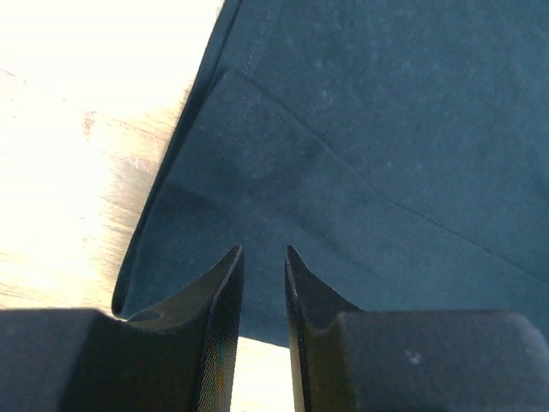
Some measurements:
Estimate the distance between the camera and the surface at x=376, y=276. Use cm. A rough figure will do.
About 23cm.

i need the depth for the surface at x=12, y=279
Use cm. A rough figure will do.
16cm, roughly.

What's the spatial distance between the surface at x=85, y=117 and the surface at x=376, y=276, in cm? A rough figure will do.
Best guess: 19cm.

